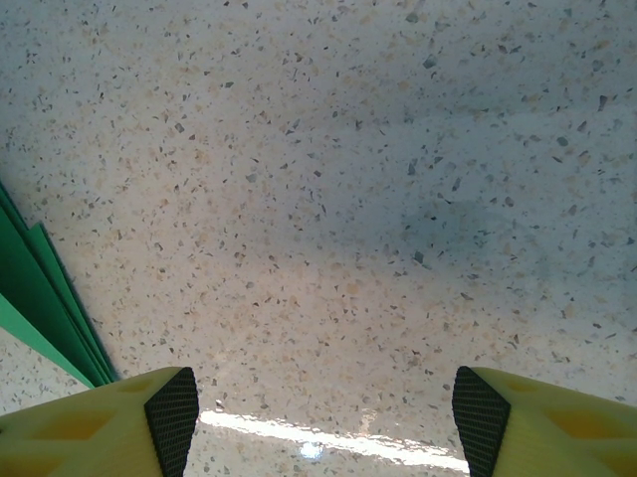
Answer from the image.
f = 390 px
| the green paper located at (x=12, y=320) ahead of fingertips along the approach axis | 0.087 m |
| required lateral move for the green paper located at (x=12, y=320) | Left |
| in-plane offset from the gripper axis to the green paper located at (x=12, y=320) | 0.156 m left and 0.049 m down |
